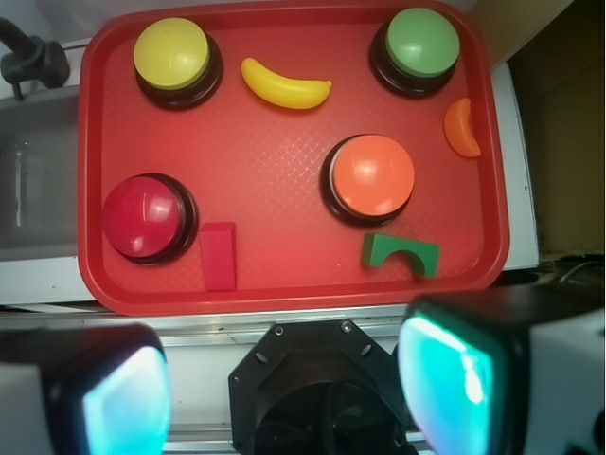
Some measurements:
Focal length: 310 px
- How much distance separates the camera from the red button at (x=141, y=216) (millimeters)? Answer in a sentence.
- The z-distance from the camera to the red button at (x=141, y=216) is 263 millimeters.
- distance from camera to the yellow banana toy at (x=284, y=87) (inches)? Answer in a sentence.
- Seen from the camera, the yellow banana toy at (x=284, y=87) lies at a depth of 11.5 inches.
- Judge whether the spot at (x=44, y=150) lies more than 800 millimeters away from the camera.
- No
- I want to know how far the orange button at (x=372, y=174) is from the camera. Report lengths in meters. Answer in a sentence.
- The estimated depth of the orange button at (x=372, y=174) from the camera is 0.268 meters.
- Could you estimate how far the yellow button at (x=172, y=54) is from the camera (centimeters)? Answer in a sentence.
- Relative to the camera, the yellow button at (x=172, y=54) sits at a depth of 27.6 centimeters.
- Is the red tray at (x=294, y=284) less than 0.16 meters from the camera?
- No
